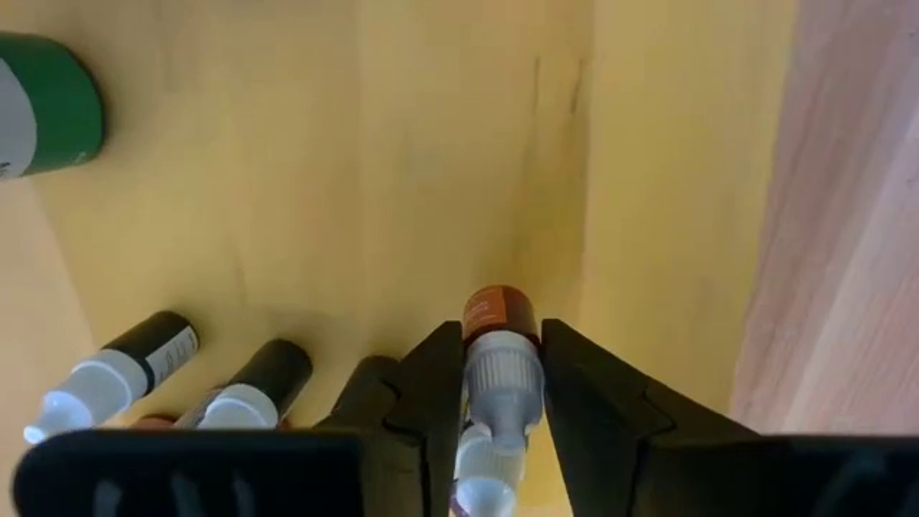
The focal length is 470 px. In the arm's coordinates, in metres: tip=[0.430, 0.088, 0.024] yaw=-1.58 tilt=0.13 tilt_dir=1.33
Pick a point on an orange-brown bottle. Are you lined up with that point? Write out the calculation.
Orange-brown bottle: at (500, 358)
Going straight down, the gripper lands at: (506, 344)
Offset right in the picture ~ -0.001 m
Offset up in the picture ~ 0.007 m, after correcting for the viewing angle (in raw pixels, the point is below the landing spot)
Picture right, in the arm's axes = (cos(yaw), sin(yaw)) = (cos(-1.58), sin(-1.58)) = (-0.009, -1.000)
Picture up, in the arm's axes = (-sin(yaw), cos(yaw)) = (1.000, -0.009)
Move = offset right * picture right + offset up * picture up = -0.001 * (-0.009, -1.000) + 0.007 * (1.000, -0.009) = (0.007, 0.001) m
Goal = tip + move = (0.430, 0.088) + (0.007, 0.001) = (0.437, 0.089) m
Length of the move = sqrt(0.007**2 + 0.001**2) = 0.007 m
Lined up (within 0.02 m)? 0.007 < 0.02, so yes
